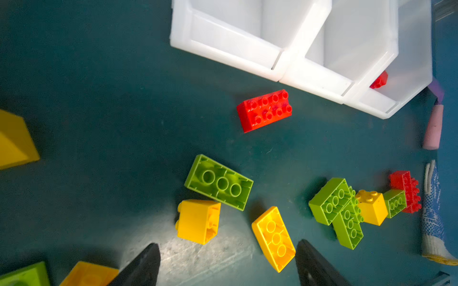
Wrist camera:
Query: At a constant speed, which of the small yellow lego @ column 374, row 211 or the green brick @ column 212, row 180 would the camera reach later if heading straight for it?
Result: the small yellow lego
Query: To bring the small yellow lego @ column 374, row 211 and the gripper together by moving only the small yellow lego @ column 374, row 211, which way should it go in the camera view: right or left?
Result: left
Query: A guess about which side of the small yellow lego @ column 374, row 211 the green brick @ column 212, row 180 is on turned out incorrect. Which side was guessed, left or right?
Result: right
